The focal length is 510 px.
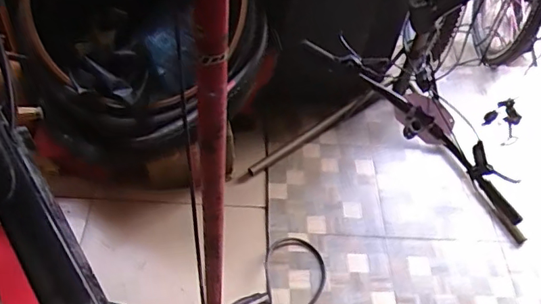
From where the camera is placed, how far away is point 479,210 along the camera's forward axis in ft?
5.868

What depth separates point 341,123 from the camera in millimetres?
1950

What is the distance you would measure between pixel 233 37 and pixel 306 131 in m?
0.583

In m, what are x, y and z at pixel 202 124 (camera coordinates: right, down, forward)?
(-0.091, -0.037, 0.685)

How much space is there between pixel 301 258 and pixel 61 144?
830mm

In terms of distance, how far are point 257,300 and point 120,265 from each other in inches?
16.85

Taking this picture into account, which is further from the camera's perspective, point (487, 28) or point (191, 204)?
point (487, 28)

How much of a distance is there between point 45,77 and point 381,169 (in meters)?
1.155

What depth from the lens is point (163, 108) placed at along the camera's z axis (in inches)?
57.22

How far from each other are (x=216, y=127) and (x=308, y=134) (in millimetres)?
1224

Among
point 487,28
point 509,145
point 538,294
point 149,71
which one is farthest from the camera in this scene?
point 487,28

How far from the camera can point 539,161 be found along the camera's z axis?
6.099 ft

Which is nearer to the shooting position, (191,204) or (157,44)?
(157,44)

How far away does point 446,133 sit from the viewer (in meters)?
1.353

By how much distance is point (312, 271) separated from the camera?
1.599 m

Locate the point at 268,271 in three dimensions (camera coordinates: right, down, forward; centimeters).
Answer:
(-0.7, 37.0, 157.2)

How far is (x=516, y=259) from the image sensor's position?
168.7 centimetres

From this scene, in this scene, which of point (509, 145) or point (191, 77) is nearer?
point (191, 77)

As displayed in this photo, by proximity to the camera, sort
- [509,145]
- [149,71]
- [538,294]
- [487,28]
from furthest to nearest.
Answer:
[487,28] → [509,145] → [538,294] → [149,71]

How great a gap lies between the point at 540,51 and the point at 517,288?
119.8 centimetres

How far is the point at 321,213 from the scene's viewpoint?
5.669 feet

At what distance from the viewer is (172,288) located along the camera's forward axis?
1.497 m

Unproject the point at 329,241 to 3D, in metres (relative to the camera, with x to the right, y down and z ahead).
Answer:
(0.193, 0.292, 1.665)
